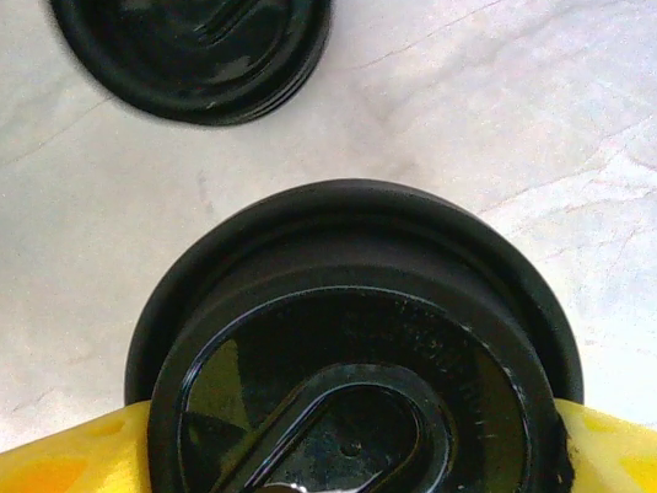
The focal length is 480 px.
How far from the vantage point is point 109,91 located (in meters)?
0.159

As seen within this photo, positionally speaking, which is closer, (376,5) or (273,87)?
(273,87)

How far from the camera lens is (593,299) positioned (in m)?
0.217

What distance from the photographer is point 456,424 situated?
0.079 metres

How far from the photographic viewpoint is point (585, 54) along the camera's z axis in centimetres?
19.0

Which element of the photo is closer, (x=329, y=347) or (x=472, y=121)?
(x=329, y=347)

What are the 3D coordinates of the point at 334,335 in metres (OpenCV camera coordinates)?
(0.001, 0.014, 0.077)

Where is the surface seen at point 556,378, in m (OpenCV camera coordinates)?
(0.044, 0.025, 0.091)

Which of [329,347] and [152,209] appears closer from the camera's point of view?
[329,347]

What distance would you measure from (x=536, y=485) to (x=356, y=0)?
17.8 centimetres

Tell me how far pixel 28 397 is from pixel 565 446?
0.864 feet

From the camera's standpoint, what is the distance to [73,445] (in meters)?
0.075

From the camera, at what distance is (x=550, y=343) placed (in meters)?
0.089

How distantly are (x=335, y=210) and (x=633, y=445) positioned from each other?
0.195ft

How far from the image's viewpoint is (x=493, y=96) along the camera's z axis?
0.197m

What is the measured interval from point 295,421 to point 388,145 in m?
0.149

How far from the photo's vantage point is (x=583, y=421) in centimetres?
7.9
